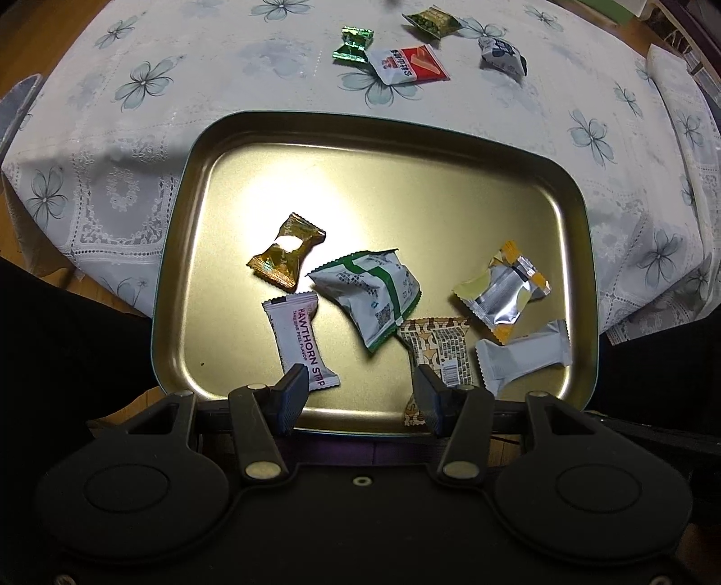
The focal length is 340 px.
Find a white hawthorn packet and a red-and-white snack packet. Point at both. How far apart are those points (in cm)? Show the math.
White hawthorn packet: pixel (289, 313), depth ≈ 21.0 cm
Red-and-white snack packet: pixel (417, 64), depth ≈ 26.6 cm
Offset in the image plane ≈ 25.4 cm
Depth offset = 26.6 - 21.0 = 5.6 cm
Distance = √(offset in the image plane² + depth offset²) = √(25.4² + 5.6²) = 26.0 cm
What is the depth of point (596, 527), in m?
0.036
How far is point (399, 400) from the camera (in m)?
0.220
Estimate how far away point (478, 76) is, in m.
0.287
